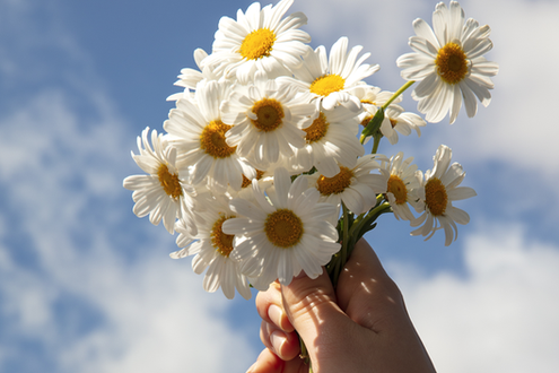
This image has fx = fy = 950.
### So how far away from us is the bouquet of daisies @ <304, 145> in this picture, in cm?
approximately 44 centimetres

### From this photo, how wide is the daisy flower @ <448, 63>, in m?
approximately 0.06 metres

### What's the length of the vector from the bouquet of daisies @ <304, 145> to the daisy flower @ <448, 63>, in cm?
approximately 9 centimetres

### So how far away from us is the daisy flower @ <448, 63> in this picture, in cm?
approximately 47 centimetres

